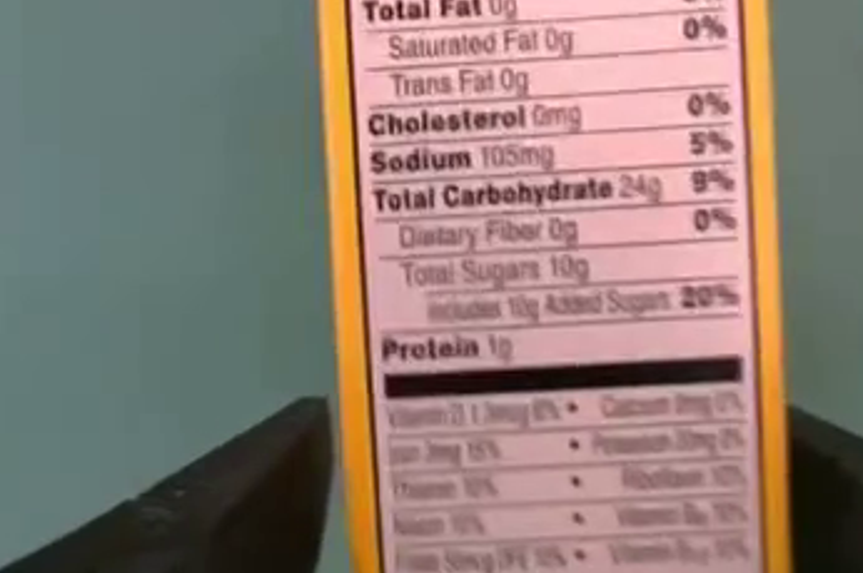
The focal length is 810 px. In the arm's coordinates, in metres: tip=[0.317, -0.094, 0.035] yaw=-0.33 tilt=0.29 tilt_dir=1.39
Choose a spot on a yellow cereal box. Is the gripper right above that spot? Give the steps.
Yellow cereal box: pixel (549, 262)
Spot straight below the gripper: (540, 433)
Gap right in the image ≈ -0.001 m
Gap up in the image ≈ 0.024 m
Image right, in the arm's axes = (cos(yaw), sin(yaw)) = (cos(-0.33), sin(-0.33)) = (0.946, -0.324)
Image up, in the arm's axes = (-sin(yaw), cos(yaw)) = (0.324, 0.946)
Move = gap right · image right + gap up · image up = -0.001 · (0.946, -0.324) + 0.024 · (0.324, 0.946) = (0.007, 0.023) m
Goal = tip + move = (0.317, -0.094) + (0.007, 0.023) = (0.324, -0.071) m
Length of the move = √(0.007² + 0.023²) = 0.024 m
Lined up (within 0.02 m)? 0.024 ≥ 0.02, so no
